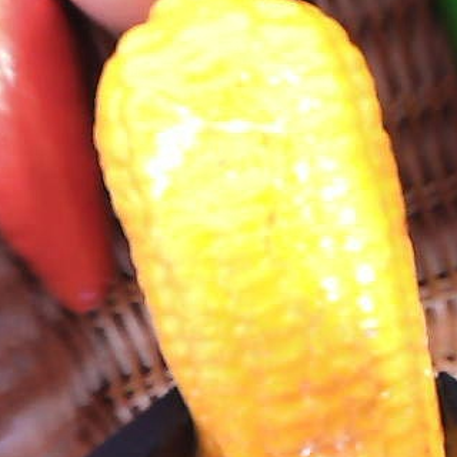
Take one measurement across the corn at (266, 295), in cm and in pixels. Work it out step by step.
True size ≈ 4.1 cm
Opposite edges: (153, 326), (413, 257)
Size in the image = √((413 − 153)² + (326 − 257)²) = 269 px
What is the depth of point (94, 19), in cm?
13.0
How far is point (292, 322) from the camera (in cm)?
8.9
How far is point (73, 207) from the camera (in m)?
0.136
